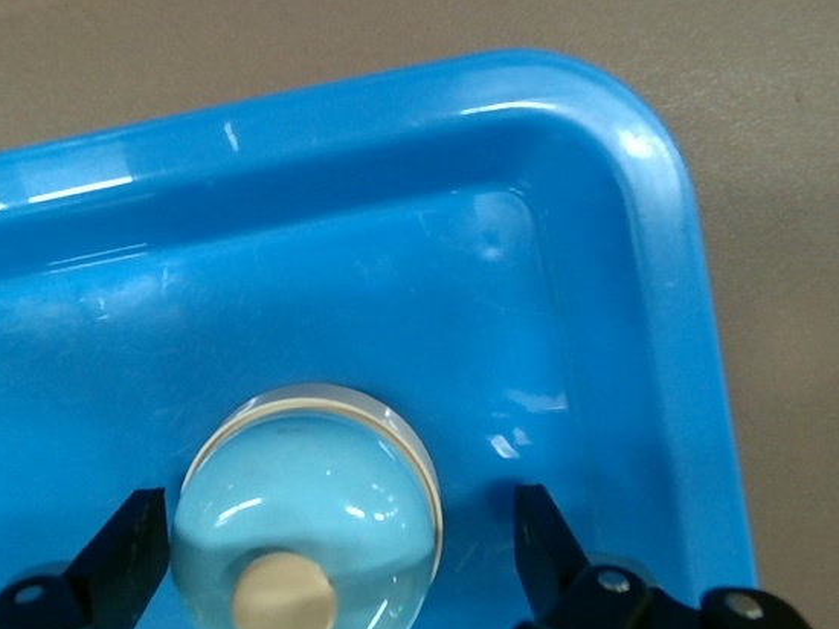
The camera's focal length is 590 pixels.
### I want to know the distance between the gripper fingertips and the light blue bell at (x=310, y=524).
5.1 cm

